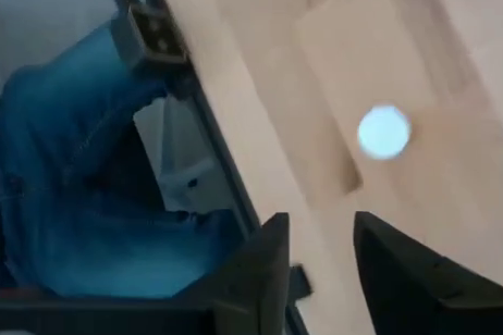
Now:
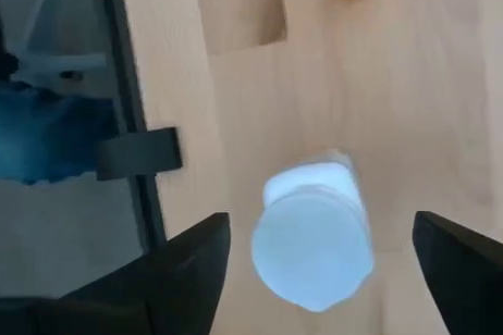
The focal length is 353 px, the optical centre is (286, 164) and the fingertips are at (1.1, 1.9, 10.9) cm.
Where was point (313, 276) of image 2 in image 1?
out of view
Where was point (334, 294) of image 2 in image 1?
out of view
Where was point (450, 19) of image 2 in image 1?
[486, 144]
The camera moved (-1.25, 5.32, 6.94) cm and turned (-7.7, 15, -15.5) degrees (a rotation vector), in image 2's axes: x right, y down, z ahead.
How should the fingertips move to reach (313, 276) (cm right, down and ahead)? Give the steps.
Same point in image 1: out of view, so can't triangulate
Depth by eye ≈ 11.3 cm
Right of the camera = (x - centre x) × depth / focal length = (313 - 286) × 11.3 / 353 = 0.9 cm
Down from the camera = (y - centre y) × depth / focal length = (276 - 164) × 11.3 / 353 = 3.6 cm
From the fingertips = (right, down, depth) - fingertips = (0.9, 3.6, 11.3) - (1.1, 1.9, 10.9) = (-0.2, 1.7, 0.4) cm
Between the fingers? maybe
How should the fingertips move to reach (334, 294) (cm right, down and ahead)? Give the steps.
Same point in image 1: out of view, so can't triangulate
Depth by eye ≈ 11.3 cm
Right of the camera = (x - centre x) × depth / focal length = (334 - 286) × 11.3 / 353 = 1.5 cm
Down from the camera = (y - centre y) × depth / focal length = (294 - 164) × 11.3 / 353 = 4.2 cm
From the fingertips = (right, down, depth) - fingertips = (1.5, 4.2, 11.3) - (1.1, 1.9, 10.9) = (0.4, 2.3, 0.4) cm
Between the fingers? no
